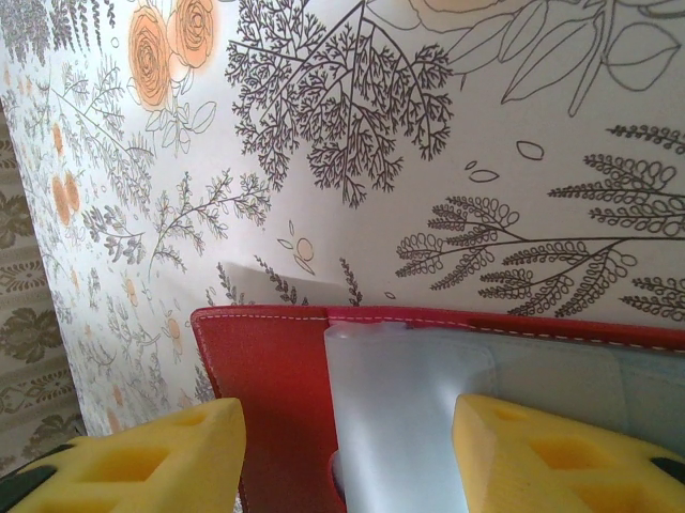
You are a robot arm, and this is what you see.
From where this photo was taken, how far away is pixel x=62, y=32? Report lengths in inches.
9.5 inches
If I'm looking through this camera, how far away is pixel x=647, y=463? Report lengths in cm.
6.2 centimeters
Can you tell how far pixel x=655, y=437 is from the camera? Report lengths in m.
0.072 meters
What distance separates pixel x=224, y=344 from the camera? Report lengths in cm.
14.6 centimeters
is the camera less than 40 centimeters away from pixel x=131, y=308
Yes
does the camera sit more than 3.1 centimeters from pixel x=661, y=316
Yes
